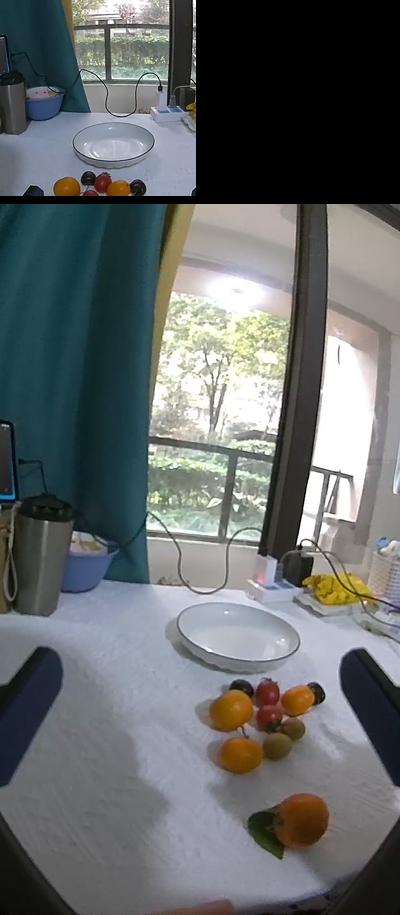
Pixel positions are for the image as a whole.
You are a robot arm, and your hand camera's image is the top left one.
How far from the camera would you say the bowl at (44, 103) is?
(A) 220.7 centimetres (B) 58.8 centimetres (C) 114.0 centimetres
(B)
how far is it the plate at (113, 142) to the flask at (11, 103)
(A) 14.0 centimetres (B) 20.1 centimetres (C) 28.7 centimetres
(C)
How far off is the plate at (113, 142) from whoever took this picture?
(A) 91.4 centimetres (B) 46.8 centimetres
(B)
